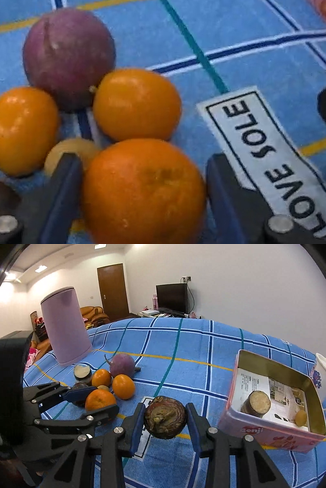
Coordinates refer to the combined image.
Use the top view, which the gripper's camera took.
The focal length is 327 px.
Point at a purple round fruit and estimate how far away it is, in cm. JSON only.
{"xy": [68, 55], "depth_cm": 14.6}
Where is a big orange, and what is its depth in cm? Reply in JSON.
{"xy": [143, 201], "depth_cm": 9.5}
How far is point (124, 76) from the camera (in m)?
0.15
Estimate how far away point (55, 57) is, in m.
0.14
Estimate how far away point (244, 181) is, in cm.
13.7
